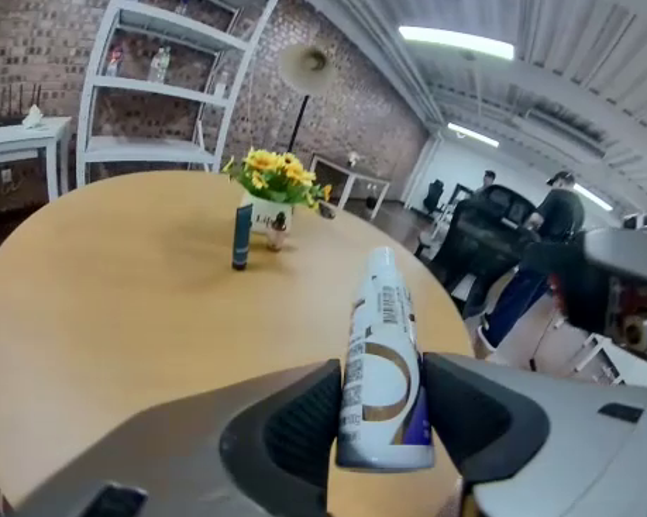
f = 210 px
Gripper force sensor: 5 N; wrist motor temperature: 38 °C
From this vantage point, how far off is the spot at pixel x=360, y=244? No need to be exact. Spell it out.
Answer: sixty-three centimetres
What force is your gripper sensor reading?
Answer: My gripper force sensor is reading 5 N.
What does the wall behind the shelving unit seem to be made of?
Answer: Brick
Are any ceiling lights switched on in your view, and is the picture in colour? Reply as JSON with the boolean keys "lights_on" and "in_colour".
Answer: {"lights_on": true, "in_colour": true}
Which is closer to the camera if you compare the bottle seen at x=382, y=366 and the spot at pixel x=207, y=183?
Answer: the bottle seen at x=382, y=366
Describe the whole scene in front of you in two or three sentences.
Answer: My gripper is holding a mostly white cylindrical container above a round, light wood-coloured table, where yellow flowers in a white pot stand beside a small dark tube. Behind the table are a pale shelving unit, a floor lamp and a brick wall. On the right, people and dark office chairs can be seen under bright ceiling lights.
